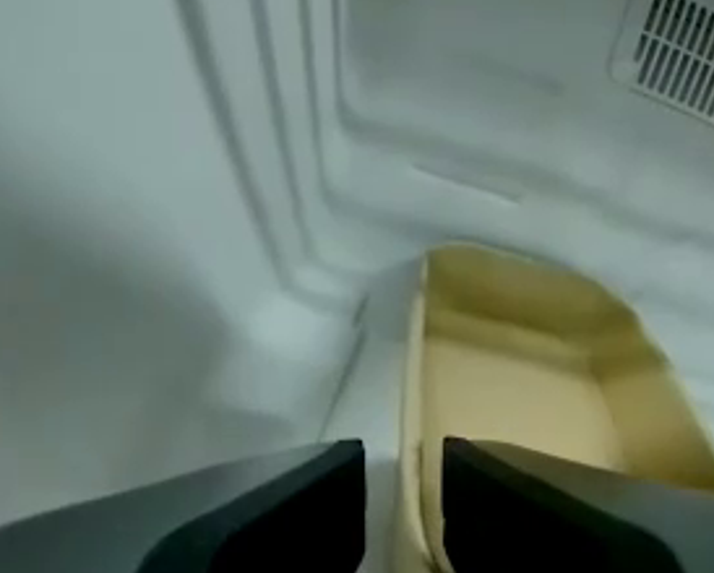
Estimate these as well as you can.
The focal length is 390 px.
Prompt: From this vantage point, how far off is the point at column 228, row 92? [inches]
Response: I'd say 4.0 inches.

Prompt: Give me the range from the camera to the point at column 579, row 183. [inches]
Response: 7.3 inches or so.

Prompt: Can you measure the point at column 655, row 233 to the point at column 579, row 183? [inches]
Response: approx 2.3 inches

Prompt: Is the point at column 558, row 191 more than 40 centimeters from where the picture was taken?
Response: nope

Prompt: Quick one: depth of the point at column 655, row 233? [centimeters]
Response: Around 18.7 centimeters.

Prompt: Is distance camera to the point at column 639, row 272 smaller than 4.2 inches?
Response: nope

